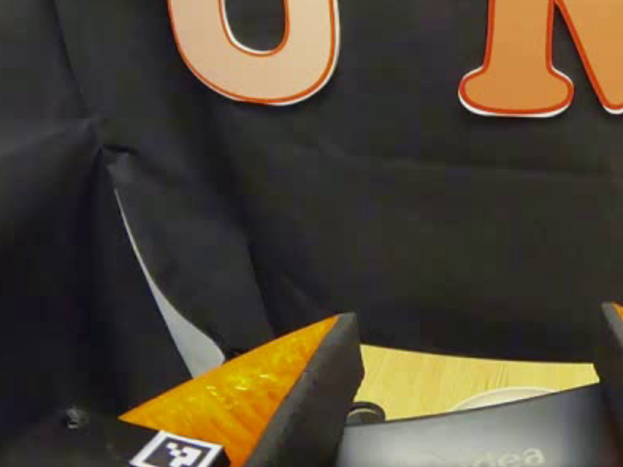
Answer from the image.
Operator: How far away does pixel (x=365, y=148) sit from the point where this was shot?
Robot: 615 mm
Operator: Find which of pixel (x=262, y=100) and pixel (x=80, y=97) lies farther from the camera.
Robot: pixel (x=80, y=97)
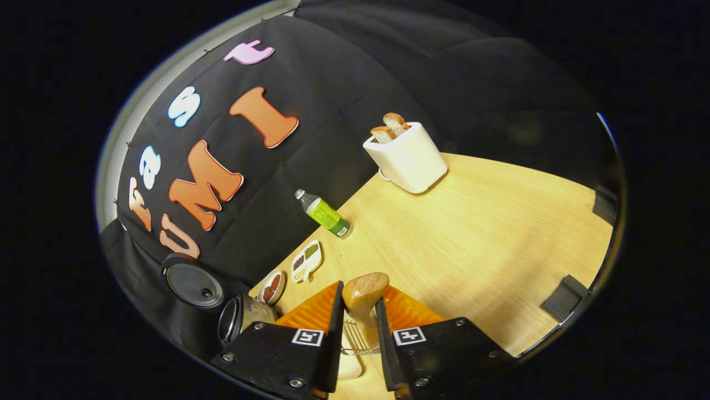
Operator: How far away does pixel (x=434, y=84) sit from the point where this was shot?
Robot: 484 mm
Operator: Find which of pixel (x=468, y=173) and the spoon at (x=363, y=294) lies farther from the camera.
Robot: pixel (x=468, y=173)
